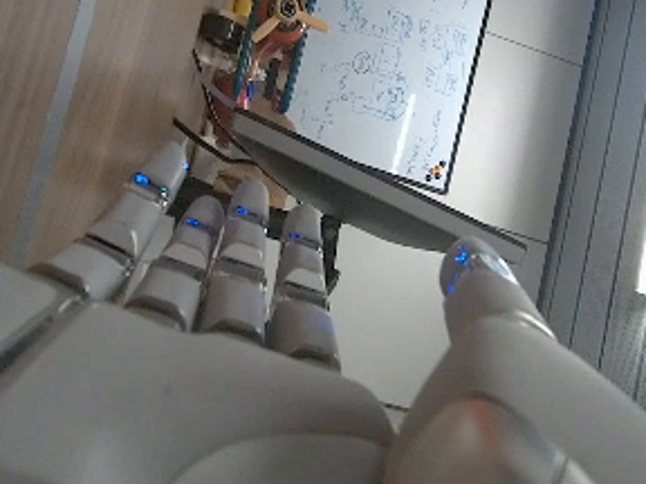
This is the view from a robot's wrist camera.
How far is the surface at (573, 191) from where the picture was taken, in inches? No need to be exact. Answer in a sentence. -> Measured from the camera, the surface at (573, 191) is 93in away.
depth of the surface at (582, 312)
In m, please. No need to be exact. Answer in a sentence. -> Relative to the camera, the surface at (582, 312) sits at a depth of 2.12m.
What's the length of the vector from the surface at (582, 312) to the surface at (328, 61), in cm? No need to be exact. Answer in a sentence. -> As the crow flies, the surface at (582, 312) to the surface at (328, 61) is 145cm.
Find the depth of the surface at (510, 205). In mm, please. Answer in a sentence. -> Seen from the camera, the surface at (510, 205) lies at a depth of 2422mm.
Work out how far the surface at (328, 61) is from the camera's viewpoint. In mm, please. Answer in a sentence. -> From the viewpoint of this photo, the surface at (328, 61) is 2014mm away.
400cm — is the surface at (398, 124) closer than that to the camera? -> yes
